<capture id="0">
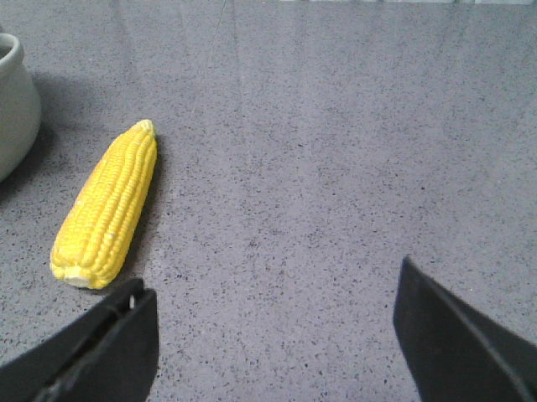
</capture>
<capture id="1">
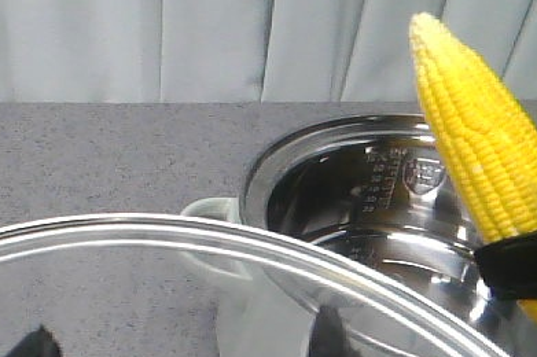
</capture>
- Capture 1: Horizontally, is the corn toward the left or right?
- right
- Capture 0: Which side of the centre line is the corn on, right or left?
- left
